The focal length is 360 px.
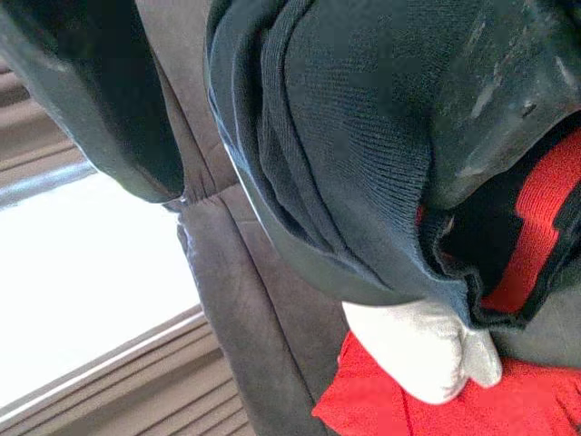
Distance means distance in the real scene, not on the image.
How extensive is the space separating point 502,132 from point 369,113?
33 mm

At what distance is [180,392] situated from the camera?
111.7 centimetres

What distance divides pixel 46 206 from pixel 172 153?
4.030ft

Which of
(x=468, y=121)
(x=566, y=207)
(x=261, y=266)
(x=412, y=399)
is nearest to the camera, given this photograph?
(x=468, y=121)

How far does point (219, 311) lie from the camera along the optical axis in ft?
3.100

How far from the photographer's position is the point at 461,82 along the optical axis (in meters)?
0.068

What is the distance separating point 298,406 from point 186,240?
529mm

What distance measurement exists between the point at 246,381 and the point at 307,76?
38.56 inches

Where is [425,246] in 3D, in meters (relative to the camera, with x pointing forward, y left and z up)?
(0.090, -0.034, -0.006)

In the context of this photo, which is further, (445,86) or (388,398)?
(388,398)

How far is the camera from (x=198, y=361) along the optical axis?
3.805 feet

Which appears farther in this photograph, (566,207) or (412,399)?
(412,399)

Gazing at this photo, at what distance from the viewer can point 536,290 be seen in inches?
4.24

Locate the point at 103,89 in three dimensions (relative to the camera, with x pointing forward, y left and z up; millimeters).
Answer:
(60, 32, 23)

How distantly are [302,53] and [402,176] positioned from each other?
45 millimetres

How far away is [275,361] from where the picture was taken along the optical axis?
0.925 metres

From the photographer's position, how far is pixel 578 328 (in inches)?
18.68

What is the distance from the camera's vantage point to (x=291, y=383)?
924 mm

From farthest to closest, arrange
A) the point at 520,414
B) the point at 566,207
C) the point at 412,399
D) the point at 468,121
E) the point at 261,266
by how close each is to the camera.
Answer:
the point at 261,266, the point at 412,399, the point at 520,414, the point at 566,207, the point at 468,121

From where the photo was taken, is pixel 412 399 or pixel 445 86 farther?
pixel 412 399

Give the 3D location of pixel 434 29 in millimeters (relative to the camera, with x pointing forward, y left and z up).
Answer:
(80, -32, 43)

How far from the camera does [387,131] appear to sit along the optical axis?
84mm

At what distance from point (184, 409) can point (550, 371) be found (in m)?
1.001
